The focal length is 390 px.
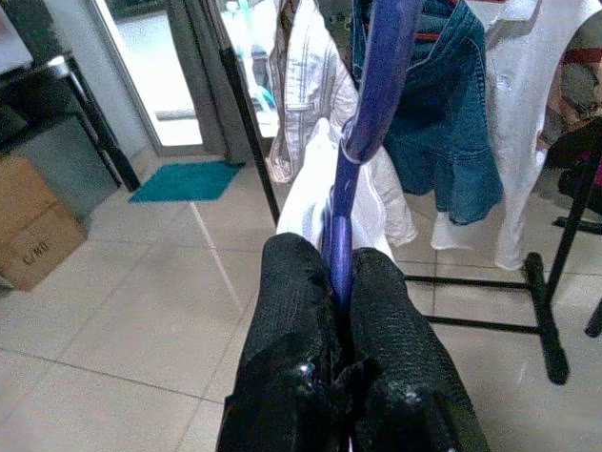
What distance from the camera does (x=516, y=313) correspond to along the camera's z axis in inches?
36.76

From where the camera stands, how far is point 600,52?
467 millimetres

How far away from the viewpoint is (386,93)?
6.3cm

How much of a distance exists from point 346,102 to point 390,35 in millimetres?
583

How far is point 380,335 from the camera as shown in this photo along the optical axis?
0.205 ft

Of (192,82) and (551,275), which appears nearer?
(551,275)

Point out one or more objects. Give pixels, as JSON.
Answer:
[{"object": "purple hanger", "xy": [350, 179]}]

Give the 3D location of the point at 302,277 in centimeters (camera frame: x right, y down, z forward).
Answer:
(0.0, 1.0, 7.5)

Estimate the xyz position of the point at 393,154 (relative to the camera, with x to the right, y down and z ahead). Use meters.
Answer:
(0.178, -0.136, 0.735)

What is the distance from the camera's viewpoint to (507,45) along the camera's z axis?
55.6cm

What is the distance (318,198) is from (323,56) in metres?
0.54

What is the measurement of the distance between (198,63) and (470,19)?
117.0 centimetres

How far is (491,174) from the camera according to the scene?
614 mm

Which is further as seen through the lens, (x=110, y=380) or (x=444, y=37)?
(x=110, y=380)

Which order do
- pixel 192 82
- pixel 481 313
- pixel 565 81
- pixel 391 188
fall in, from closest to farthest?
pixel 565 81
pixel 391 188
pixel 481 313
pixel 192 82

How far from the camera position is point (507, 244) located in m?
0.71

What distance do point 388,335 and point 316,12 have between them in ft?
2.10

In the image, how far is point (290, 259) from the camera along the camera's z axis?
0.08 m
